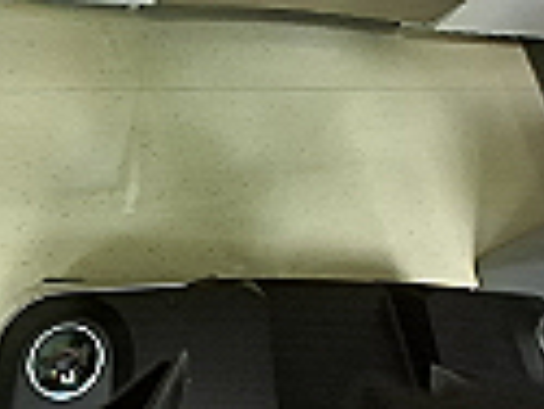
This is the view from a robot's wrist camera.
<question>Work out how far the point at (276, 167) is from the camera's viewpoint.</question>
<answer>about 784 mm</answer>
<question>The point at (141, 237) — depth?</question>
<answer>about 646 mm</answer>
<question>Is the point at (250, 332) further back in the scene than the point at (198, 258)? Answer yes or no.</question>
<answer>no</answer>
